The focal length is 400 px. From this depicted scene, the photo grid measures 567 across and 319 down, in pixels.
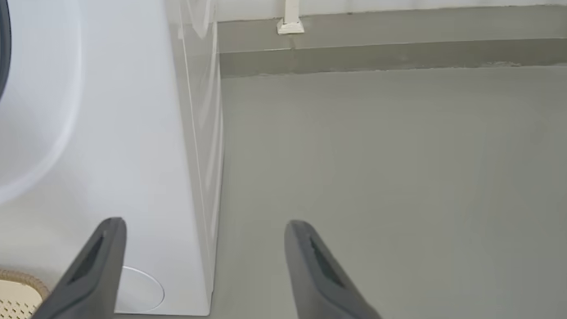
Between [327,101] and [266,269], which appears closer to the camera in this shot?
[266,269]

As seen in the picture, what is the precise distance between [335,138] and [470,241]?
0.314m

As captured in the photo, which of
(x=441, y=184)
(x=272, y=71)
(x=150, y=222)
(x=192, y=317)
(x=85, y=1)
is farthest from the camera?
(x=272, y=71)

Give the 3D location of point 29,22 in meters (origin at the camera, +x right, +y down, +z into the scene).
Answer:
(-0.190, -0.105, 0.273)

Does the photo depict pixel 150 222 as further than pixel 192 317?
No

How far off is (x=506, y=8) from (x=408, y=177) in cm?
78.0

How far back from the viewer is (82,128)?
0.315 meters

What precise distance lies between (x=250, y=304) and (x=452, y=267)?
0.918ft

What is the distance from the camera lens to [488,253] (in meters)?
0.629

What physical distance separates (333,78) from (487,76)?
1.166ft

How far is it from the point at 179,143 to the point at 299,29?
33.34 inches

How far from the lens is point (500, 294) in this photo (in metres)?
0.573

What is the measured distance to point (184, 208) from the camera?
1.239ft

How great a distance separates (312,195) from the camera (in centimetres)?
71.9

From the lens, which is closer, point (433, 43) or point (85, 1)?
point (85, 1)

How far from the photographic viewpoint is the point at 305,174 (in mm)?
765

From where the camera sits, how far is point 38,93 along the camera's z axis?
1.012ft

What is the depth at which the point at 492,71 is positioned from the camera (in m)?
1.111

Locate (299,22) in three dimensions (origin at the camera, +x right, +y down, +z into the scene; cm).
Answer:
(3.9, -35.6, 109.0)

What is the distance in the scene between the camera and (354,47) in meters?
1.082

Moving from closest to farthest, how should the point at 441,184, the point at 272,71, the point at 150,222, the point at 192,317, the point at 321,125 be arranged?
the point at 150,222 < the point at 192,317 < the point at 441,184 < the point at 321,125 < the point at 272,71

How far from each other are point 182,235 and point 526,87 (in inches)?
36.61

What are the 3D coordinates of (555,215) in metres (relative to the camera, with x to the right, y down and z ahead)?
(0.402, 0.085, 0.696)
